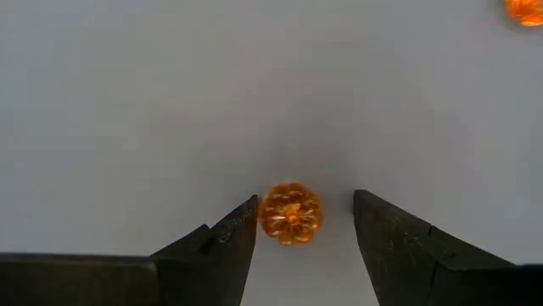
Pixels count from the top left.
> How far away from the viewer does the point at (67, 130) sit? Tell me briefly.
106 mm or so.
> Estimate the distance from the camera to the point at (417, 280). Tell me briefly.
Close to 65 mm.
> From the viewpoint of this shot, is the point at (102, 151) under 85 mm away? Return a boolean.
false
